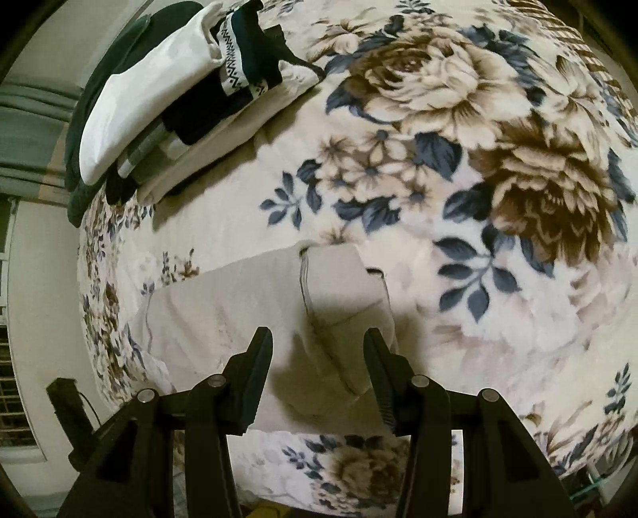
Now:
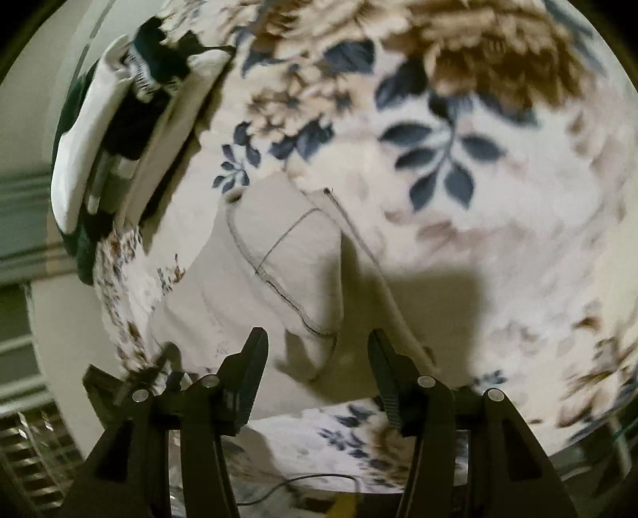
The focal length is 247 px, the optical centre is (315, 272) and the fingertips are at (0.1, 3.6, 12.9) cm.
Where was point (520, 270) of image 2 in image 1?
[495, 372]
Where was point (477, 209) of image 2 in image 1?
[483, 324]
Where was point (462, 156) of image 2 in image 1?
[489, 282]
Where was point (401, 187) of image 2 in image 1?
[436, 290]
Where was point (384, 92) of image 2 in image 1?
[453, 203]
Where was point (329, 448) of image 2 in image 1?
[288, 465]
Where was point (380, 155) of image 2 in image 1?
[430, 257]
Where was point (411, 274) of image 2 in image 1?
[418, 355]
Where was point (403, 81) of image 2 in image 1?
[472, 202]
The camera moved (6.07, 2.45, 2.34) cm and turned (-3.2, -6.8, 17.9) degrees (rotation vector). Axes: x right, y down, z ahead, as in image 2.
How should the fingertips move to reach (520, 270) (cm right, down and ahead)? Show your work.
In image 1: (495, 372)
Lens distortion: too large to triangulate
Depth by eye ~ 11.4 cm
Right of the camera ~ 12.8 cm
Down from the camera ~ -0.1 cm
From the fingertips = (right, down, depth) - fingertips = (12.8, -0.1, 11.4) - (0.1, 3.6, 12.9) = (12.7, -3.7, -1.5) cm
Between the fingers? no
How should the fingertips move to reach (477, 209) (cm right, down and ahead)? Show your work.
In image 1: (483, 324)
Lens distortion: too large to triangulate
Depth by eye ~ 12.0 cm
Right of the camera ~ 9.7 cm
Down from the camera ~ -3.7 cm
From the fingertips = (right, down, depth) - fingertips = (9.7, -3.7, 12.0) - (0.1, 3.6, 12.9) = (9.6, -7.3, -0.9) cm
Between the fingers? no
